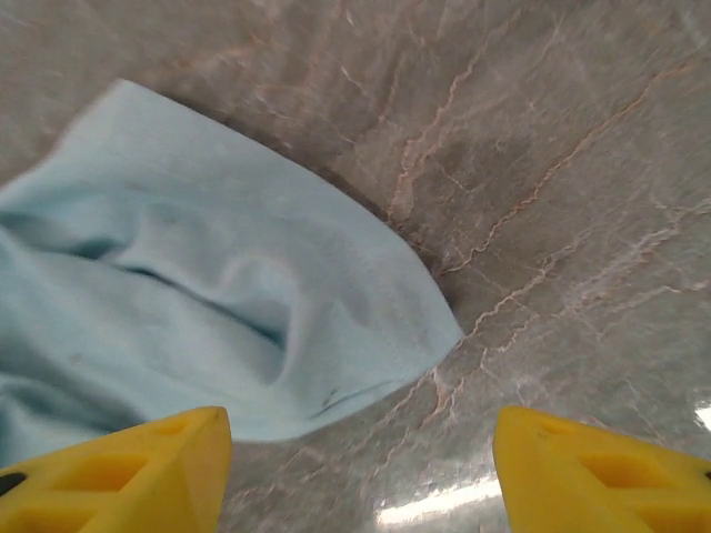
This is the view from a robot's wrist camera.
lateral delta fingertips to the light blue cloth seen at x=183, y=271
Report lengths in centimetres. 5.5 centimetres to the left.
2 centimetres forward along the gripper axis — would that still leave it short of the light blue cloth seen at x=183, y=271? Yes.
